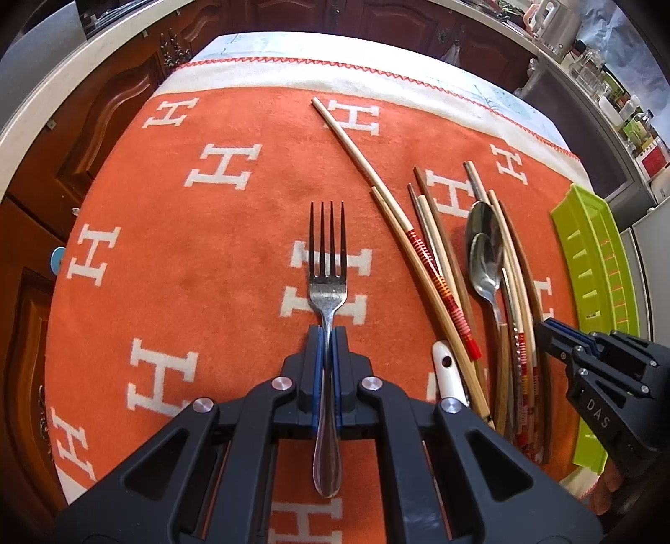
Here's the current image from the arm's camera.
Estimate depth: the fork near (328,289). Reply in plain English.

The camera is 13.9 cm from the fork near (328,289).

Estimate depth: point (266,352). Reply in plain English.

The camera is 12.7 cm from point (266,352).

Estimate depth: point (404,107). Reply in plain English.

The camera is 21.5 cm from point (404,107).

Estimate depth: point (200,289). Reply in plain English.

The camera is 13.4 cm from point (200,289).

